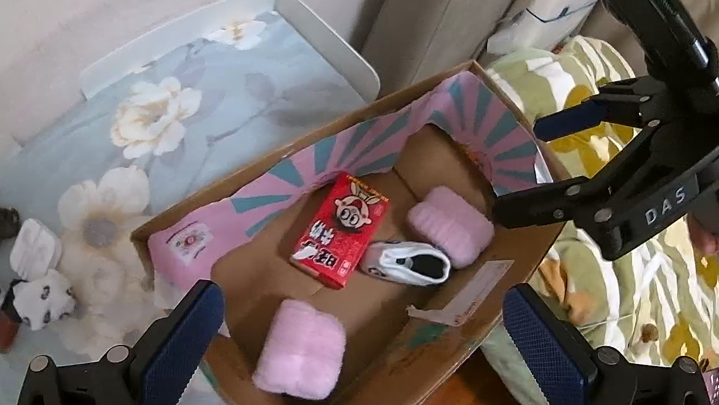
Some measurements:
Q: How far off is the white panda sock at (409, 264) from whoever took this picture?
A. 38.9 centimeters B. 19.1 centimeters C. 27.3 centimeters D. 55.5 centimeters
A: C.
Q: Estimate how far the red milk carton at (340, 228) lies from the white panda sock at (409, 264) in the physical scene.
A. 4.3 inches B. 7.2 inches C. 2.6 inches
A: C.
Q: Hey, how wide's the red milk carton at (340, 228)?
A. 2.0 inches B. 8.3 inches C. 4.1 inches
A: A.
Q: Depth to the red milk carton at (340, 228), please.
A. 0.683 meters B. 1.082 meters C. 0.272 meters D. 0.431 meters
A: C.
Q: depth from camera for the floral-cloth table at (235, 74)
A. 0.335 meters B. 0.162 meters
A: A.
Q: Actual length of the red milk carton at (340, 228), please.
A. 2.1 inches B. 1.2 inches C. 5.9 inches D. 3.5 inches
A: D.
